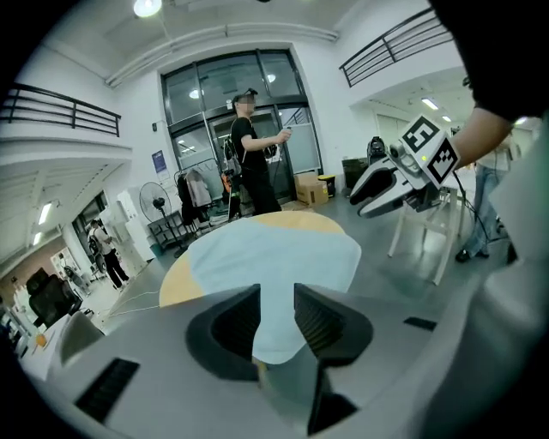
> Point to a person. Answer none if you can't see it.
x=253, y=154
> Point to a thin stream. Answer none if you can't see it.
none
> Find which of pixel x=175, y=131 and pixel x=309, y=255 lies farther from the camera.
Pixel x=175, y=131
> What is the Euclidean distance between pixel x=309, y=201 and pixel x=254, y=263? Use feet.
Approx. 8.2 ft
